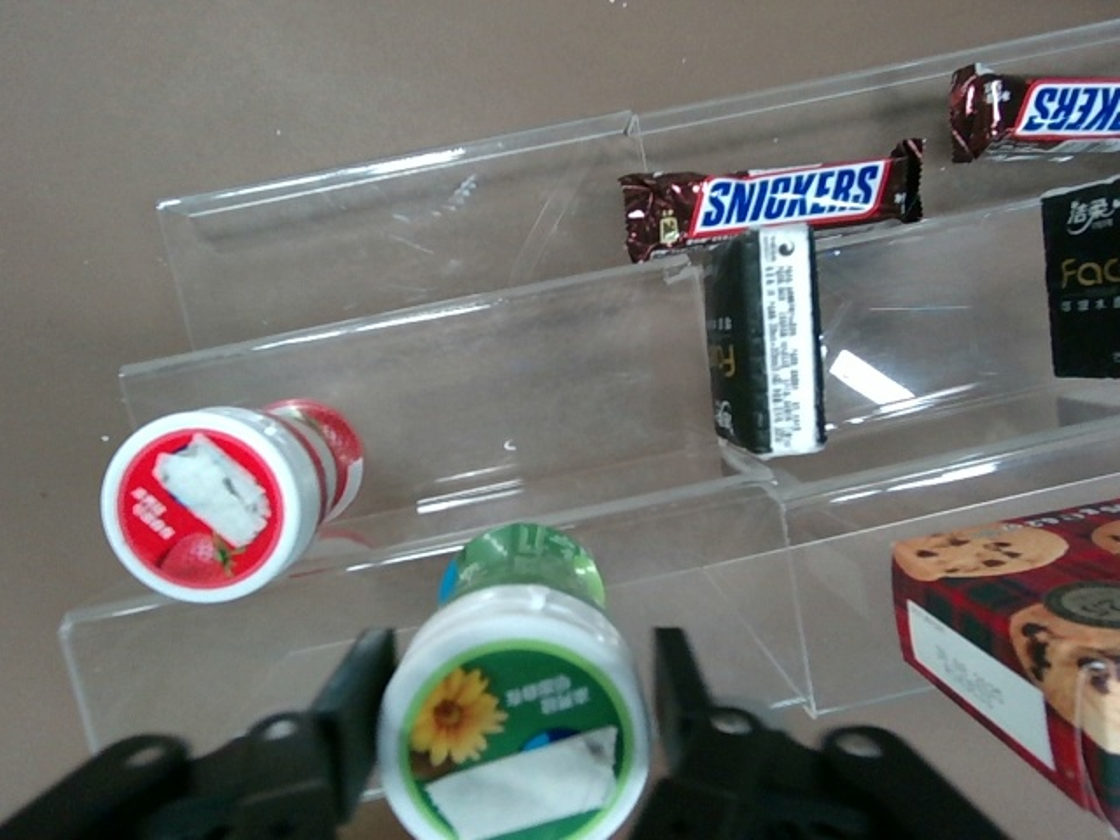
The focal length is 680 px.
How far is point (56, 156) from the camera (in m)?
0.337
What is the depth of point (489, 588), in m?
0.143
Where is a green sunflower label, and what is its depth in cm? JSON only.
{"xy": [518, 734], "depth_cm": 12.9}
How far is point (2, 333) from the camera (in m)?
0.342
